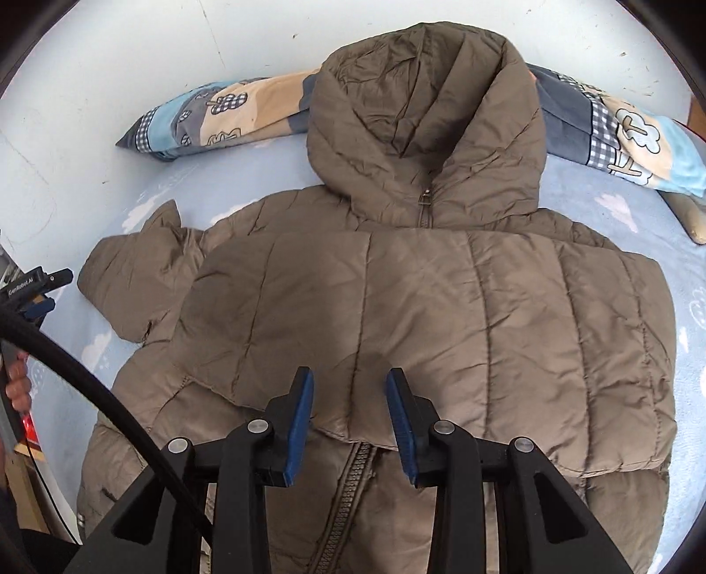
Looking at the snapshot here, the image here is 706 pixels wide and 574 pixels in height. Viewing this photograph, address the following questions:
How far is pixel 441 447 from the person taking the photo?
0.224 feet

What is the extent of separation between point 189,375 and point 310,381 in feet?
0.340

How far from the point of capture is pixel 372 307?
150mm

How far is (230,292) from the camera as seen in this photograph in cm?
16.7

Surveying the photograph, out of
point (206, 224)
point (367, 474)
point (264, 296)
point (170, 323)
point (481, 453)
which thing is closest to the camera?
point (481, 453)

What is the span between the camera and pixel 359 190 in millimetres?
247

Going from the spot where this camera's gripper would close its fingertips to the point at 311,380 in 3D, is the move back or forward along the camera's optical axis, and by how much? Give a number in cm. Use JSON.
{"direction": "back", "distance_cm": 2.1}

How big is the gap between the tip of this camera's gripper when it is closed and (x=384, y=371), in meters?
0.017

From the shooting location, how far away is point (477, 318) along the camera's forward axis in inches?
5.29

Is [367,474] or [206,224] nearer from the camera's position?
[367,474]

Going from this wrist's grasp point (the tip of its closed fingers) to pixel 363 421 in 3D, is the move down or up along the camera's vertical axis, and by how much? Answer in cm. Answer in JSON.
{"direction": "down", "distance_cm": 2.1}

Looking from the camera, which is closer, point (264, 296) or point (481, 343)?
point (481, 343)

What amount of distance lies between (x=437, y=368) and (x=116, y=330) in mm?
319

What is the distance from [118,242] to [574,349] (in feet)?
2.068

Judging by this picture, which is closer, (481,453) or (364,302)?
(481,453)

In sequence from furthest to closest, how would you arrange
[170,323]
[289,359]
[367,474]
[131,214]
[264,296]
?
[131,214] > [170,323] > [264,296] > [289,359] > [367,474]

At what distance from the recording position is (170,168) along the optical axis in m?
0.611

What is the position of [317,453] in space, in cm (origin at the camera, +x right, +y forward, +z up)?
(-1.6, 12.9, -8.1)

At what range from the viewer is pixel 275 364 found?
0.469ft

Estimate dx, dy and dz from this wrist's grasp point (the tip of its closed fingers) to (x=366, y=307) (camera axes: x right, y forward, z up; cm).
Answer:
(0.9, 2.1, 3.4)

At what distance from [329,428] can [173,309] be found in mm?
182

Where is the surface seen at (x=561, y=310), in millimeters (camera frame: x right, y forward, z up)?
(131, 128, -5)

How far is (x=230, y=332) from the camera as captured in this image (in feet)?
0.510

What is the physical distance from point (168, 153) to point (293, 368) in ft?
2.848

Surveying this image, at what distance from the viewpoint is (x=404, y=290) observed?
153 mm

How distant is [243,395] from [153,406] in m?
0.096

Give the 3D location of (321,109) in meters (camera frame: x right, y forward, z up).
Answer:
(-0.030, 0.250, 0.219)
